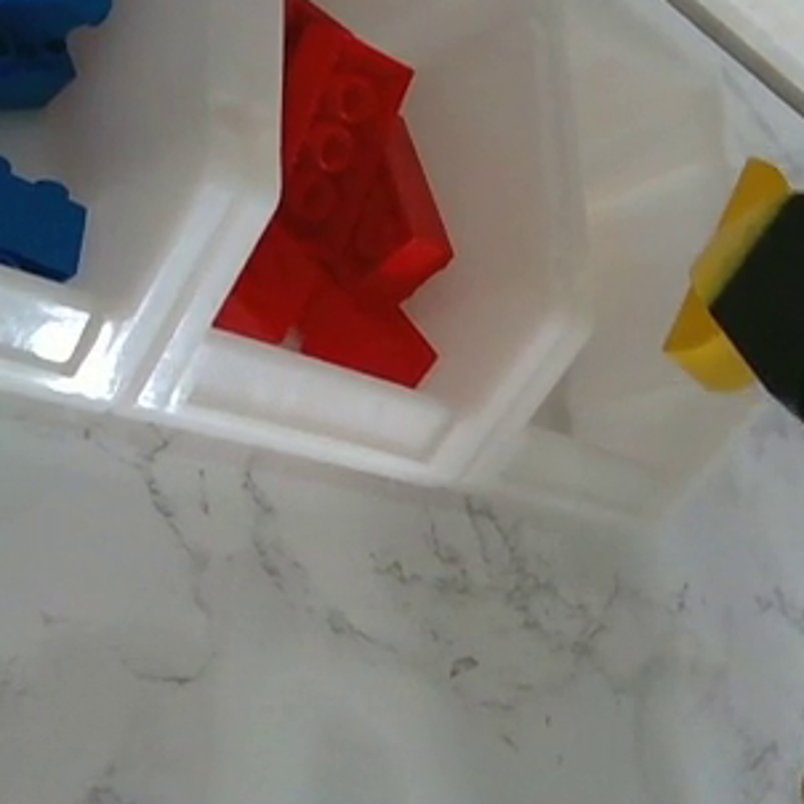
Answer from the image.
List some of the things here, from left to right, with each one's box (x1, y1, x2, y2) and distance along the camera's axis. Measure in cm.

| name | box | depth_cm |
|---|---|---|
| red toy brick | [216, 224, 325, 343] | 30.4 |
| red toy brick | [277, 21, 413, 258] | 31.9 |
| red toy brick | [301, 282, 437, 389] | 31.5 |
| red toy brick | [333, 117, 455, 303] | 31.6 |

